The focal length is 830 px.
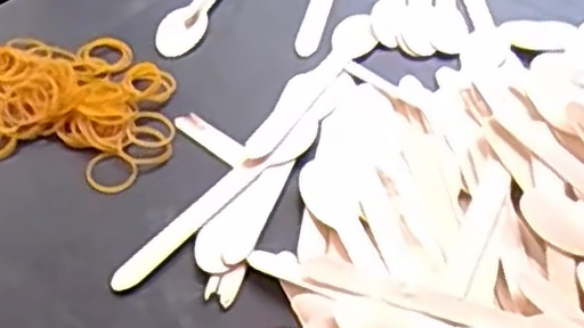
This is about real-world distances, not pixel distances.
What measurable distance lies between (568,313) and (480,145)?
107 millimetres

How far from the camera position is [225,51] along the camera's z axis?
535 millimetres

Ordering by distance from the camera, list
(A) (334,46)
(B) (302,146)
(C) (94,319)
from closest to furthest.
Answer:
(C) (94,319) → (B) (302,146) → (A) (334,46)

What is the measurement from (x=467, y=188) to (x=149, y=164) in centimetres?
17.9

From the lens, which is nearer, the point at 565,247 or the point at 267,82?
the point at 565,247

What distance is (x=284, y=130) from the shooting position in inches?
19.34

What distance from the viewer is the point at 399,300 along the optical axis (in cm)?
40.9

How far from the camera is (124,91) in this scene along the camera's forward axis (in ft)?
1.647

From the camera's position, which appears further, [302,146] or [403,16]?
[403,16]

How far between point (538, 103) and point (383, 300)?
164 mm

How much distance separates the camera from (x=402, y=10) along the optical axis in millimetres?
575

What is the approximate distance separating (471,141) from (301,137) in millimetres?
97

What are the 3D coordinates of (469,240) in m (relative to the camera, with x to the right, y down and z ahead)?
(0.091, 0.040, 0.432)

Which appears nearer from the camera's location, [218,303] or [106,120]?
[218,303]

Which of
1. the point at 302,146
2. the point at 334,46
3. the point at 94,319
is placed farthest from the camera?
the point at 334,46

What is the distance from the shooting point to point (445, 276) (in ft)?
1.374

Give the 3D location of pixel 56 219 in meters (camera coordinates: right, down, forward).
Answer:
(-0.128, 0.030, 0.444)

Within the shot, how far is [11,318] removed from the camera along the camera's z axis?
40.5 centimetres

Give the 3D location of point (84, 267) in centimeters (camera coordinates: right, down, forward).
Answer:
(-10.8, 5.4, 42.7)

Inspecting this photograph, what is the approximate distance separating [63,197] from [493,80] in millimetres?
267

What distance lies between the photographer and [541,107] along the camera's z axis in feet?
1.594

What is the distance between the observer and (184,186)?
0.464 m

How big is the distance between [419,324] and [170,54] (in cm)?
25.1
